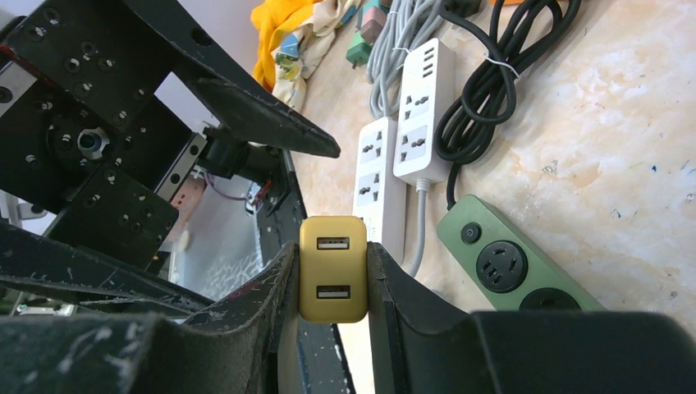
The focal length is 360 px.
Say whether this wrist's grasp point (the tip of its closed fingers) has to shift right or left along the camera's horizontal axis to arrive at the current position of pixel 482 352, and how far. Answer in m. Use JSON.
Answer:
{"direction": "right", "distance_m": 0.018}

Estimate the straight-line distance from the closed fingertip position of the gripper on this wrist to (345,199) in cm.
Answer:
31.8

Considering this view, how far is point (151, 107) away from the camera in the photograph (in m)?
0.186

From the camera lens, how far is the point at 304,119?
17.0 centimetres

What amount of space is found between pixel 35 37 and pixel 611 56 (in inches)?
13.42

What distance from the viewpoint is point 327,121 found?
0.577 metres

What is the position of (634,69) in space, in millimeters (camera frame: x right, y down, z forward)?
(200, -91, 245)

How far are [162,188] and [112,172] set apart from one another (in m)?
0.031

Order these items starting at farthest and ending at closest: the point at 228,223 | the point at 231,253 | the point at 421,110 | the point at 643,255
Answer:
the point at 228,223 → the point at 231,253 → the point at 421,110 → the point at 643,255

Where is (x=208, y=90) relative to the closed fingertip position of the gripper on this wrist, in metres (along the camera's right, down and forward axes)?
(-0.064, -0.074, 0.024)

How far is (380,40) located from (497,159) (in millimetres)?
238

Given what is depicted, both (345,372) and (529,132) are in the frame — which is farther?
(345,372)

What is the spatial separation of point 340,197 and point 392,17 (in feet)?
0.795

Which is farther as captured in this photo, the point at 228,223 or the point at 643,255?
the point at 228,223

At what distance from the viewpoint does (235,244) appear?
0.705m

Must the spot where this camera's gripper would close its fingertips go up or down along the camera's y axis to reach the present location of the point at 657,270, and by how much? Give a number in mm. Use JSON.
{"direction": "down", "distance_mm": 20}

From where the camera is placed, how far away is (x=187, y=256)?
93.2 centimetres

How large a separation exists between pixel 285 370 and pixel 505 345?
0.071 m

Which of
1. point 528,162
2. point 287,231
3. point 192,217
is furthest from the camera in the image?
point 192,217

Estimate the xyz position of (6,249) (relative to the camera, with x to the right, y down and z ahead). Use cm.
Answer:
(-11.4, 1.7, 11.8)

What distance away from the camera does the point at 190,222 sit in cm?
101.3

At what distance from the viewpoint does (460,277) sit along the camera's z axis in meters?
0.299

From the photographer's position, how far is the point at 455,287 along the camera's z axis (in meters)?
0.299

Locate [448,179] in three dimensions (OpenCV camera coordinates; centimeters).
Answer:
(9.4, -1.9, 33.1)

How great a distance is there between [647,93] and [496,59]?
10.6 cm

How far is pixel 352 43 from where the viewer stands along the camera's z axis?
53.9cm

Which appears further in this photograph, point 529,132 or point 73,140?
point 529,132
